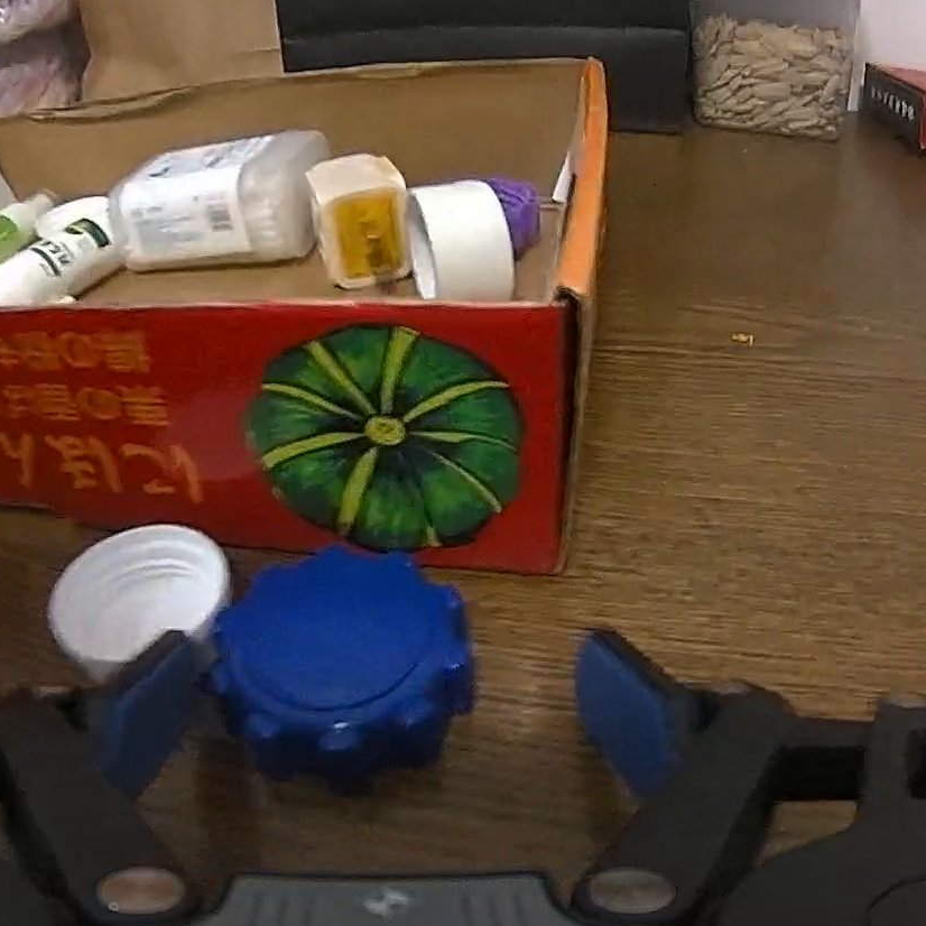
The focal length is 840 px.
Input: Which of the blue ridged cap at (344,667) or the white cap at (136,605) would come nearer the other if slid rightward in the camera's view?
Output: the white cap
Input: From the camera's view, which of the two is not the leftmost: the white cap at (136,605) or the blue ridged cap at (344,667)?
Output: the blue ridged cap
